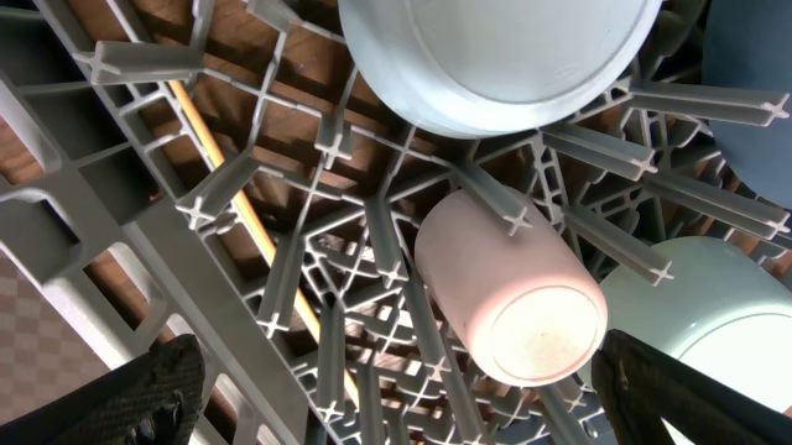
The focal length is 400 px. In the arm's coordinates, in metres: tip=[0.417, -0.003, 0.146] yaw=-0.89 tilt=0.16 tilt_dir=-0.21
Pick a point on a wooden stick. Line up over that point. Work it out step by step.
Wooden stick: at (262, 240)
Spot straight below the gripper: (365, 218)
Error right in the picture ≈ -0.056 m
Error up in the picture ≈ -0.020 m
Picture right, in the arm's axes = (cos(yaw), sin(yaw)) = (cos(-0.89), sin(-0.89)) = (0.629, -0.777)
Picture up, in the arm's axes = (-sin(yaw), cos(yaw)) = (0.777, 0.629)
Move = error right · picture right + error up · picture up = -0.056 · (0.629, -0.777) + (-0.020) · (0.777, 0.629) = (-0.051, 0.031) m
New position = tip + move = (0.417, -0.003) + (-0.051, 0.031) = (0.366, 0.028) m
Distance to move = √((-0.051)² + 0.031²) = 0.060 m
Lined up before the move (within 0.02 m)? 0.060 ≥ 0.02, so no
